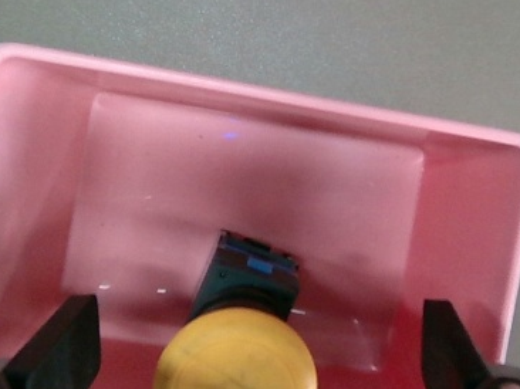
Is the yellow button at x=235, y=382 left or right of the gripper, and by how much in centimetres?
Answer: 0.5 left
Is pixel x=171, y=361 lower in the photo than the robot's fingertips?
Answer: yes
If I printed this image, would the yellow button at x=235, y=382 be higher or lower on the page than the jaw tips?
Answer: lower
